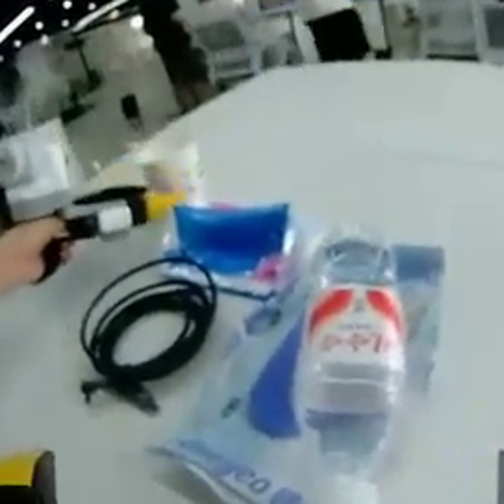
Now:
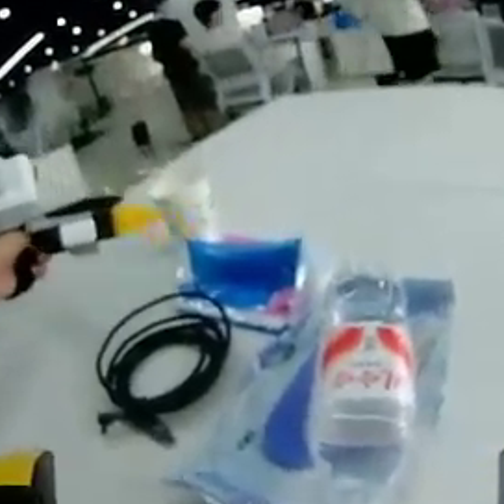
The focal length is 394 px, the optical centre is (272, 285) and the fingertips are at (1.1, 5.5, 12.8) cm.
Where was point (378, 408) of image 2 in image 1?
[367, 373]
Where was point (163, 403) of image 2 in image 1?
[148, 369]
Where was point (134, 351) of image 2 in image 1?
[119, 317]
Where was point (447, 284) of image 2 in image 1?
[438, 252]
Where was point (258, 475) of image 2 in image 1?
[243, 443]
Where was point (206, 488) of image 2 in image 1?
[189, 456]
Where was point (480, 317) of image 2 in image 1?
[471, 286]
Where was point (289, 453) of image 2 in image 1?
[275, 420]
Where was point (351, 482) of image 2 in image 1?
[338, 450]
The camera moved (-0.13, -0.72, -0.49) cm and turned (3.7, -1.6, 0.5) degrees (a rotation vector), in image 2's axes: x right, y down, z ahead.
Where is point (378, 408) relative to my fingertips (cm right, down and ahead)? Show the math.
Match in image 1: (367, 373)
Lens distortion: small
Without the rotation = (367, 373) rotated by (-3.7, 1.6, -0.5) degrees = (381, 400)
Parallax in y = 400 - 408 = -8 px, too small to triangulate
Depth: about 16.6 cm
Right of the camera: about 4.8 cm
Down from the camera: about 5.6 cm
Offset = (right, down, depth) - fingertips = (4.8, 5.6, 16.6) - (1.1, 5.5, 12.8) = (3.7, 0.1, 3.8) cm
Is that point where the fingertips would close? no
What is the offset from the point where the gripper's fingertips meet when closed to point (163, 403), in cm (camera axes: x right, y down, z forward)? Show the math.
Match in image 1: (148, 369)
Lens distortion: small
Without the rotation = (148, 369) rotated by (-3.7, 1.6, -0.5) degrees = (159, 396)
Parallax in y = 396 - 403 = -7 px, too small to triangulate
Depth: about 25.9 cm
Right of the camera: about -7.6 cm
Down from the camera: about 8.2 cm
Offset = (right, down, depth) - fingertips = (-7.6, 8.2, 25.9) - (1.1, 5.5, 12.8) = (-8.7, 2.7, 13.1) cm
Is that point where the fingertips would close? no
